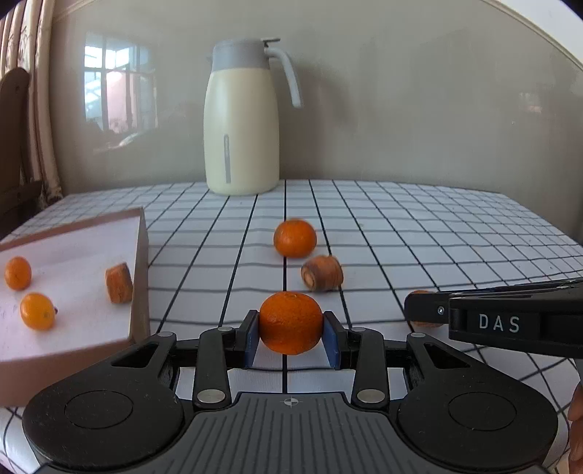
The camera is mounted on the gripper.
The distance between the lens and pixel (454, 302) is 4.0 in.
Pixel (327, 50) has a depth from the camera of 17.2 in.
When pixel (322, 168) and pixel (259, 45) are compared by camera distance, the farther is pixel (322, 168).
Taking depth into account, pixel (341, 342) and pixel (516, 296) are 2.9 in apart.
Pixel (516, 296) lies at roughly 2.9 in from the camera.
